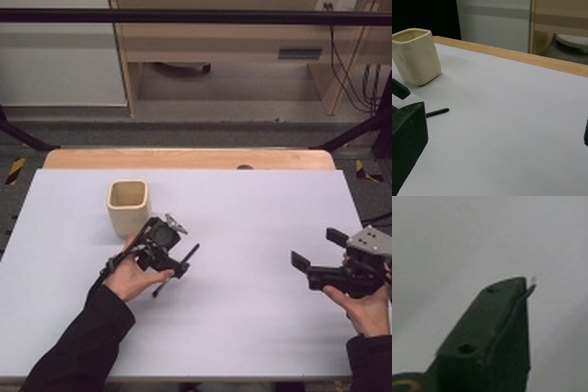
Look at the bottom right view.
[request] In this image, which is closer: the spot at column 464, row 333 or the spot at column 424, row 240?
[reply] spot at column 464, row 333
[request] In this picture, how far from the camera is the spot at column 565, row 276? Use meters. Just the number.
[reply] 0.141
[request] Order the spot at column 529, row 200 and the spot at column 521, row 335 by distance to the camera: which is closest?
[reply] spot at column 521, row 335
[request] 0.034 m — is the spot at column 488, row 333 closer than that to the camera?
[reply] nope
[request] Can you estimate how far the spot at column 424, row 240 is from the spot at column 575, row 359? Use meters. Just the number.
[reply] 0.066
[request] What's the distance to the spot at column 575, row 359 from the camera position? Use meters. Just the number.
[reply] 0.135
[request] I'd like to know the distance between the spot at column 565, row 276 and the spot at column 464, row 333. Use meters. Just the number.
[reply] 0.069
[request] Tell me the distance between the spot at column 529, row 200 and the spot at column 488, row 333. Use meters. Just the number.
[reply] 0.083
